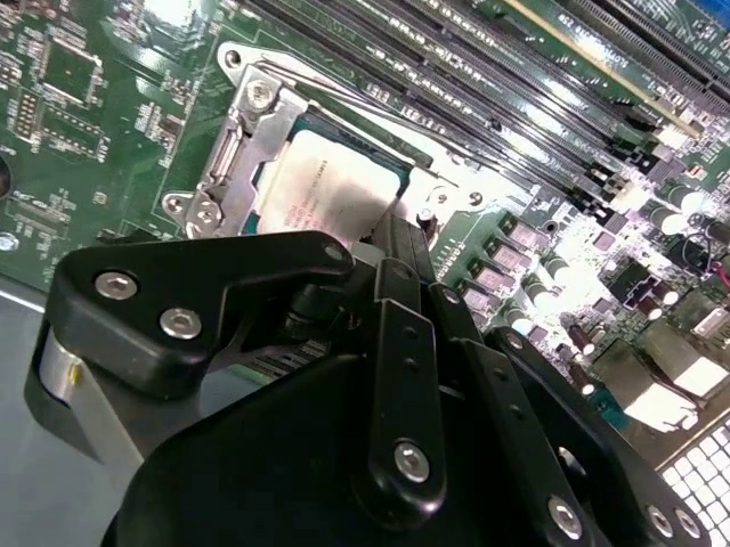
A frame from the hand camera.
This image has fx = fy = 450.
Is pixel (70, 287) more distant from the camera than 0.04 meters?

yep

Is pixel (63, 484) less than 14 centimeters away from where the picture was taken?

nope

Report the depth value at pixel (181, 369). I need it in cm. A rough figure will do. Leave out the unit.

7

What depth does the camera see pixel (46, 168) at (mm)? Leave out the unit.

160

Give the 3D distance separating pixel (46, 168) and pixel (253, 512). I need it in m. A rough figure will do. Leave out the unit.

0.16

